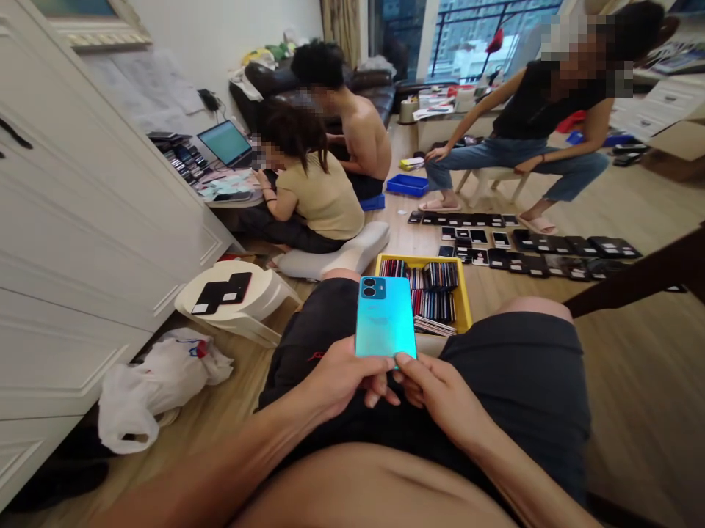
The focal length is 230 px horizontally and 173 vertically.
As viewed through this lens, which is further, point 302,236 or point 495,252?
point 495,252

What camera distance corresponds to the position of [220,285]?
2.414 feet

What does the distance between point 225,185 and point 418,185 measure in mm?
1250

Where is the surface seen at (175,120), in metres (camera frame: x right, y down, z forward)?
(-0.889, -0.953, 1.088)

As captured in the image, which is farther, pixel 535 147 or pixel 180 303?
pixel 535 147

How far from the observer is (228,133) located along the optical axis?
125.9 centimetres

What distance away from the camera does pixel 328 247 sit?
105.0 centimetres

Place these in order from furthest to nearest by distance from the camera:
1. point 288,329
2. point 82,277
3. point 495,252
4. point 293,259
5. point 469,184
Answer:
point 469,184 > point 495,252 > point 293,259 > point 82,277 > point 288,329

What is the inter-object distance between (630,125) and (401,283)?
2.868 meters

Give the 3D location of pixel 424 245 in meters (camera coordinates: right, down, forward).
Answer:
(0.397, -0.136, 1.316)

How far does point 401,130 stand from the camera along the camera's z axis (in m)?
2.734

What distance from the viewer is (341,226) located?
99.5cm

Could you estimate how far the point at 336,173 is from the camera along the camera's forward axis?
2.852 ft

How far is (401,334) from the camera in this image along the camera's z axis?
30.1 centimetres

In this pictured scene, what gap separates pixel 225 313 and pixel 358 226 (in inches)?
28.41

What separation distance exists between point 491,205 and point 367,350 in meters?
1.675

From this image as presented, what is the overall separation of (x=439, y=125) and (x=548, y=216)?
1.335 m

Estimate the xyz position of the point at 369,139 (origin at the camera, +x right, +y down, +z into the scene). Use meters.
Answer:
(0.073, -0.764, 1.064)

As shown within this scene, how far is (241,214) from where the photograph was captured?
0.975m

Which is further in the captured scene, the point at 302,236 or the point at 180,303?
the point at 302,236

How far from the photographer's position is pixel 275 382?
1.265 feet

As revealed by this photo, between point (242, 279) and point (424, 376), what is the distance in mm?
676

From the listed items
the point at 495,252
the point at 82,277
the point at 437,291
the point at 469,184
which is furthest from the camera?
the point at 469,184
